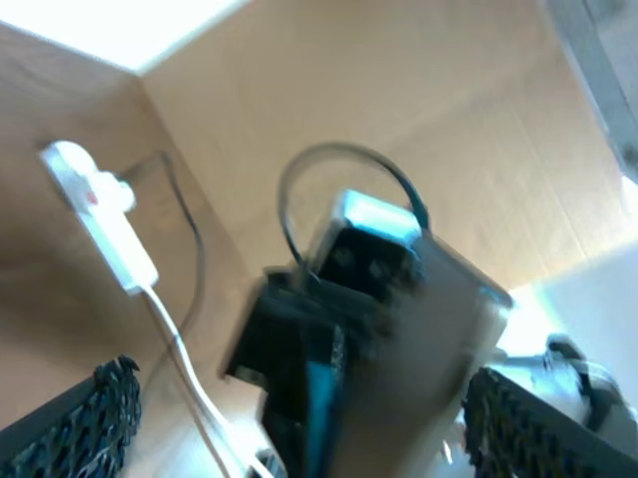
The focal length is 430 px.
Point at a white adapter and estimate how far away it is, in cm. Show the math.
Pixel: (101, 197)
Edges: (65, 141), (154, 281)
Size in the image = √((154 − 65)² + (281 − 141)²) = 166 px
Actual size ≈ 21.4 cm
Depth = focal length × actual size ÷ size in the image = 430 × 21.4 ÷ 166 = 55.4 cm
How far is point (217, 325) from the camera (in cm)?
75.8
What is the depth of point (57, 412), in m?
0.073
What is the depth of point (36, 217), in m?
0.487
